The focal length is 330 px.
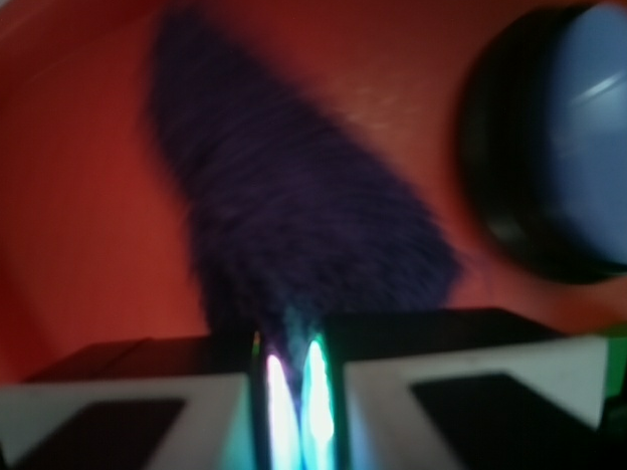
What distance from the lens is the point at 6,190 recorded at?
0.100m

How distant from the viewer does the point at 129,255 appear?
0.348 ft

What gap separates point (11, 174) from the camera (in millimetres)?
99

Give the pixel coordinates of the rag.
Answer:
(294, 226)

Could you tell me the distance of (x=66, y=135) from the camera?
10.1 centimetres

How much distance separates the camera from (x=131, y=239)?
0.347 feet

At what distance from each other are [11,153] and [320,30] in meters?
0.110

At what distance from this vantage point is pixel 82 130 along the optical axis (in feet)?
0.333

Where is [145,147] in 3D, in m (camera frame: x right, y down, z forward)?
(-0.055, -0.029, 0.105)

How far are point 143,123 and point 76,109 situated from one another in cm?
2.3

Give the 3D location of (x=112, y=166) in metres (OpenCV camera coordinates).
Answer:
(-0.066, -0.023, 0.104)

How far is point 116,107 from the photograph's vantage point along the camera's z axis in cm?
10.3

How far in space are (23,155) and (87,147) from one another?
0.90 inches

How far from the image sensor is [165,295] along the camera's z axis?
0.107m

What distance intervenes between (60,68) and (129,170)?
41 millimetres
